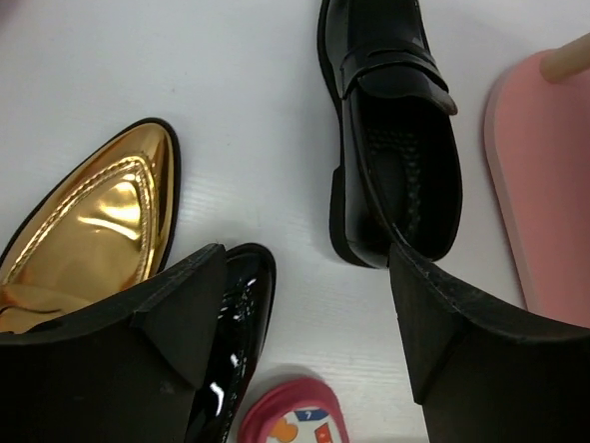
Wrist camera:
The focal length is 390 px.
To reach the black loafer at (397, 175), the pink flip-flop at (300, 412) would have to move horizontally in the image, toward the right.
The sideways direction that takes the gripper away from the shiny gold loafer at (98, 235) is right.
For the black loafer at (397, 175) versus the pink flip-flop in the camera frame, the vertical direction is up.
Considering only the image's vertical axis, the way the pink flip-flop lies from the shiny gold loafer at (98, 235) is down.
